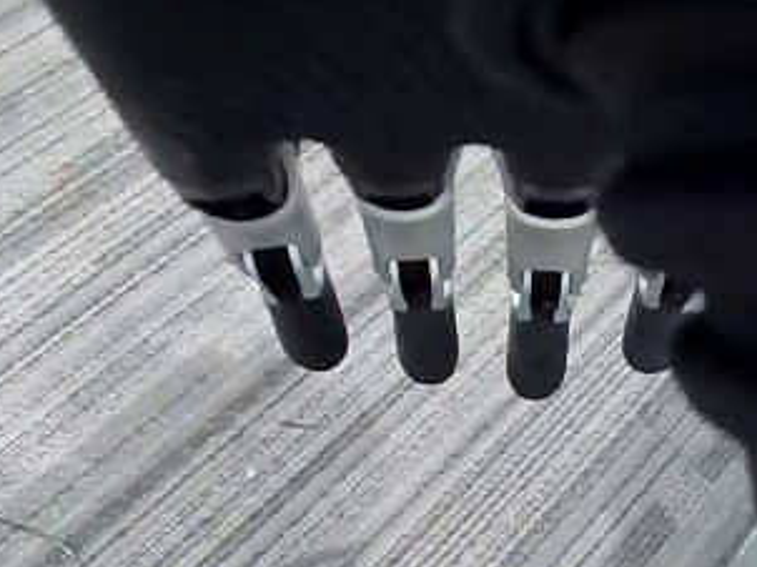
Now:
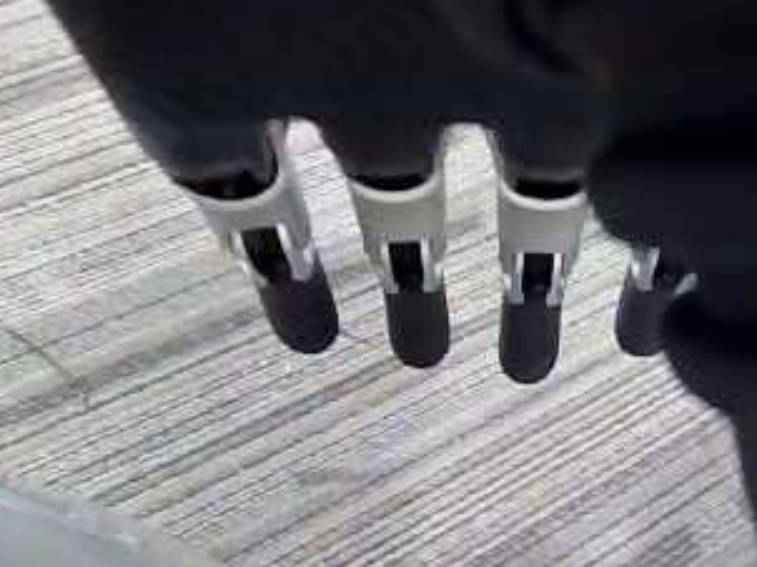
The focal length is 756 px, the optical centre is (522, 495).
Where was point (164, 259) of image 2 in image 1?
[110, 410]
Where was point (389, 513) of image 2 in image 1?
out of view
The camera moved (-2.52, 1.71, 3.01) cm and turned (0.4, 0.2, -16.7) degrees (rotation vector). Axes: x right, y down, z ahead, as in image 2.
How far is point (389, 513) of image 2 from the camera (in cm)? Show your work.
Same point in image 1: out of view, so can't triangulate
Depth ≈ 49.7 cm
